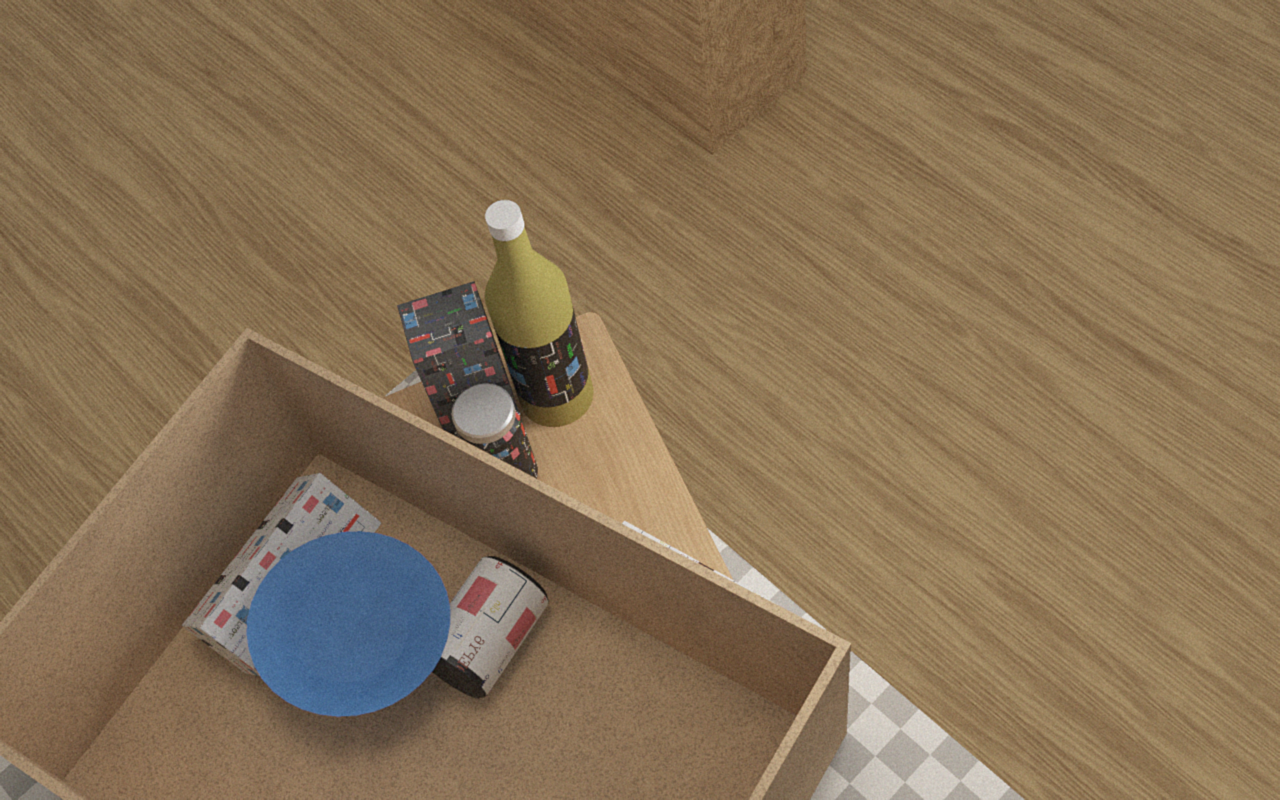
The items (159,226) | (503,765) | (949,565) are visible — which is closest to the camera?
(503,765)

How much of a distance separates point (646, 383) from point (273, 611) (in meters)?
1.118

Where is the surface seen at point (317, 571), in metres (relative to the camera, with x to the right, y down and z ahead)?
(-0.292, 0.155, 1.367)

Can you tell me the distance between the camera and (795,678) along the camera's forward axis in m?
1.254

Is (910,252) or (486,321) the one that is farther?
(910,252)

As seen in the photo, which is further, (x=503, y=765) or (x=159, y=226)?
(x=159, y=226)

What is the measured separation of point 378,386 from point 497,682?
1128 mm

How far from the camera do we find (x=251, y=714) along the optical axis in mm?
1390

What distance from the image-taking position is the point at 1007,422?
7.498 feet

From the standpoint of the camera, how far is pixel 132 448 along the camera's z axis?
242.3cm

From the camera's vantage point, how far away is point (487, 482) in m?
1.288

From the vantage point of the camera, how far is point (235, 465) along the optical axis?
1403mm

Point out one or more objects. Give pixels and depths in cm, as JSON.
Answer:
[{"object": "box", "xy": [452, 347], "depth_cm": 135.2}, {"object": "can", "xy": [488, 625], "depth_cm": 133.4}]

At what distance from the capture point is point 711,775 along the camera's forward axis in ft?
4.322

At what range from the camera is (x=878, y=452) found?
2.282m

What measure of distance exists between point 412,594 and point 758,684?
0.320 meters

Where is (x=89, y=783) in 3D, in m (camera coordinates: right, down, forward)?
(-0.499, 0.348, 1.372)

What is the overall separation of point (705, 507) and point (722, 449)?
0.101m
